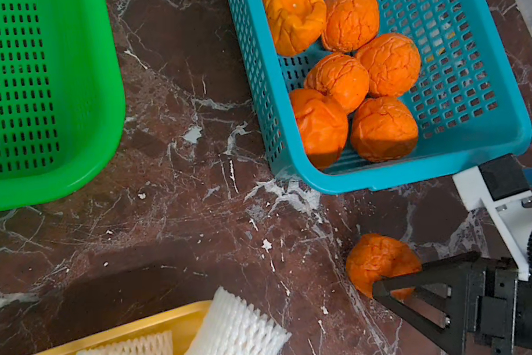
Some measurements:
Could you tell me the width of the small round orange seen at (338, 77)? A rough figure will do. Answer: 0.06 m.
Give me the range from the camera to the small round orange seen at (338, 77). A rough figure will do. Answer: 0.38 m.
